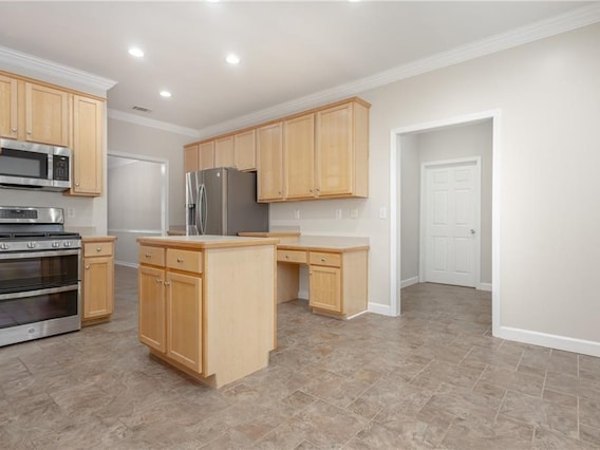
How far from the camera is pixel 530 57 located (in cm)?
292

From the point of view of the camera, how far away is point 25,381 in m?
2.25

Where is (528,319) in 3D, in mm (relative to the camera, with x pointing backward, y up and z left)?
(-2940, -831, -2011)

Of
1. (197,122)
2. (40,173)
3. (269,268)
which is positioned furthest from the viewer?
(197,122)

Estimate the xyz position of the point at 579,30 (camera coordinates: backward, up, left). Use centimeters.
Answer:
(-270, 158, -226)

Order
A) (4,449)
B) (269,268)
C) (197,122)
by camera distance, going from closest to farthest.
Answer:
1. (4,449)
2. (269,268)
3. (197,122)

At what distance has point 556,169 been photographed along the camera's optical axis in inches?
110

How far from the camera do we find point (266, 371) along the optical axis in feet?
7.79

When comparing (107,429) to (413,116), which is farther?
(413,116)

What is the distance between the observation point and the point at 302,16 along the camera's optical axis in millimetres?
2746

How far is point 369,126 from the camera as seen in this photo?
158 inches

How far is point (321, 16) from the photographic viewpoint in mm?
2742

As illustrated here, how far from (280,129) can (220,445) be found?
368 centimetres

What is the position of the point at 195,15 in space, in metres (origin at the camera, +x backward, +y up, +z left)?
(-2.74, 1.69, 0.84)

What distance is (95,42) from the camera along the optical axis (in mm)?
3156

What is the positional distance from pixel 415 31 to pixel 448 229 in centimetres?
361

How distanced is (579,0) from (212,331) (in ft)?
11.6

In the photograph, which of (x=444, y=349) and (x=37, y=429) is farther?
(x=444, y=349)

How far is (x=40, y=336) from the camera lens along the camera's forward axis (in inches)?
120

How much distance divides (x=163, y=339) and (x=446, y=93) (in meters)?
3.41

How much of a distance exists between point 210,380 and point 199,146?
435 centimetres

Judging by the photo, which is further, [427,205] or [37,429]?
[427,205]

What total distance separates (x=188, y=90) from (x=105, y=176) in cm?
147
